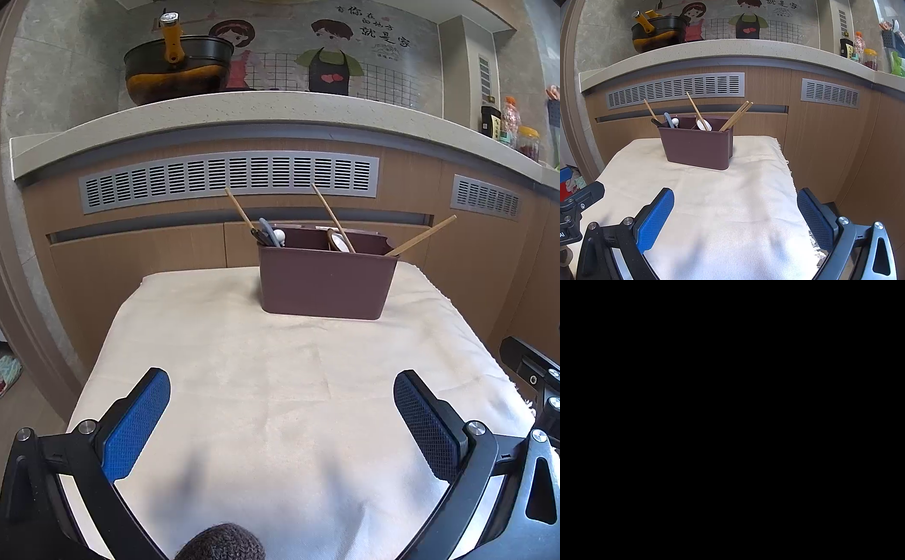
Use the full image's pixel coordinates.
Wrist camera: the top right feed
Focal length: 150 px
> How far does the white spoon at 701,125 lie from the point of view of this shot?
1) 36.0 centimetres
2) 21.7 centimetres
1)
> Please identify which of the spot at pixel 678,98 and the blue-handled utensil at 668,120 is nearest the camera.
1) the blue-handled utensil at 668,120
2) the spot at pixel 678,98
1)
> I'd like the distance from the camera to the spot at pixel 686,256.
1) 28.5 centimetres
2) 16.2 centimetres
2)
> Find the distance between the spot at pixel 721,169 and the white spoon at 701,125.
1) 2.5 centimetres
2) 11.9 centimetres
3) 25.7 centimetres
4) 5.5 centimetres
2)
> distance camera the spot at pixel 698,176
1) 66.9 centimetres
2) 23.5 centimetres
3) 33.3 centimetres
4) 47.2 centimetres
3)
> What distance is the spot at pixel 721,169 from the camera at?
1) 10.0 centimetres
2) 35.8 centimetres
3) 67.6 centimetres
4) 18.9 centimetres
2)
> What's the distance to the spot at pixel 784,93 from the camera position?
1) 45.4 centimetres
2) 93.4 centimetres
1)
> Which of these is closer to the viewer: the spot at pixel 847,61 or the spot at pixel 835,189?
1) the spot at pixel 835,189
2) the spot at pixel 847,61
2)
